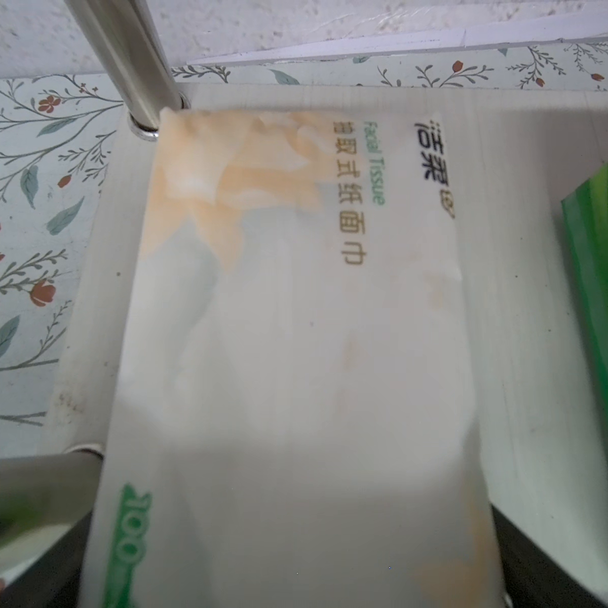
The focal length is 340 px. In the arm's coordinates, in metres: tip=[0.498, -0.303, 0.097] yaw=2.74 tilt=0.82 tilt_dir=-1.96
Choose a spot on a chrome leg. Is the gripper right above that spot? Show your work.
Chrome leg: at (134, 62)
Where the gripper would land: (304, 465)
Error right in the picture ≈ -0.068 m
Error up in the picture ≈ 0.149 m
Picture right, in the arm's axes = (cos(yaw), sin(yaw)) = (cos(2.74), sin(2.74)) = (-0.920, 0.391)
Picture up, in the arm's axes = (-sin(yaw), cos(yaw)) = (-0.391, -0.920)
Move = error right × picture right + error up × picture up = -0.068 × (-0.920, 0.391) + 0.149 × (-0.391, -0.920) = (0.004, -0.164) m
Target = tip + move = (0.498, -0.303) + (0.004, -0.164) = (0.502, -0.467) m
Length of the move = √(0.004² + (-0.164)²) = 0.164 m
Lined up (within 0.02 m)? 0.164 ≥ 0.02, so no
